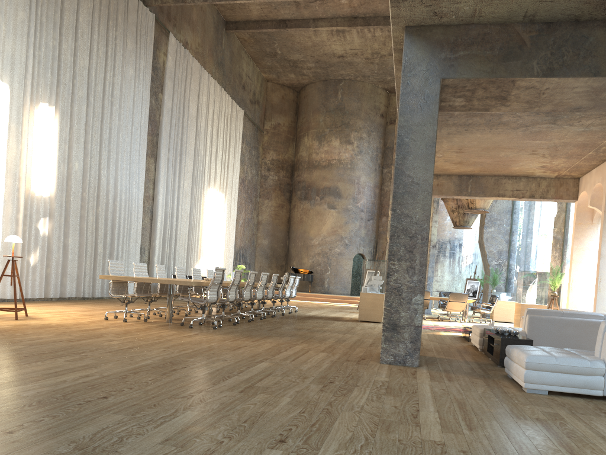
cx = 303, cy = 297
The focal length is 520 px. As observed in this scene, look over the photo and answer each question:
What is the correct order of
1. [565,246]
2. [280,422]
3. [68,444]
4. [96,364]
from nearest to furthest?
[68,444] → [280,422] → [96,364] → [565,246]

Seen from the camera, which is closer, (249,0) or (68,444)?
(68,444)

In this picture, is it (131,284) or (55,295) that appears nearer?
(55,295)

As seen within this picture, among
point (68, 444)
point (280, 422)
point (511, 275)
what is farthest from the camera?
point (511, 275)

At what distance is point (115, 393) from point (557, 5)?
5.57m

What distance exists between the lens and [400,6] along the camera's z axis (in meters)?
5.49

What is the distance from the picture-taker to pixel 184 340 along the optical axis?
686 centimetres

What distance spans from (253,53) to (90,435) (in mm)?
25276

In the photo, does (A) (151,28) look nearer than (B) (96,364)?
No

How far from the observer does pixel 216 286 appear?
8.79 metres

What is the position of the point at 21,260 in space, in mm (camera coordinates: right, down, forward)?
(-6117, -800, 11282)

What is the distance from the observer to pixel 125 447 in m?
2.57

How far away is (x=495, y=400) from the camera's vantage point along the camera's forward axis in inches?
172

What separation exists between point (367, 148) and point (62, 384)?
84.5 ft

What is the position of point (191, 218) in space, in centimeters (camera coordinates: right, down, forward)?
(-419, -296, 1954)

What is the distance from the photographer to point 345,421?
3.35 m

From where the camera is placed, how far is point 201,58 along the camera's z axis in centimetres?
1981

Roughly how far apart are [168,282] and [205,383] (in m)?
4.27

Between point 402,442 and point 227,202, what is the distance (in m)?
21.2

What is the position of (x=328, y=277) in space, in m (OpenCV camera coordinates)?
(1.33, -1.07, 27.46)

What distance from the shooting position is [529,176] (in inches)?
502

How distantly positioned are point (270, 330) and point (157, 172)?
1011 centimetres

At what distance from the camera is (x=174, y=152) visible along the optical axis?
17982 millimetres
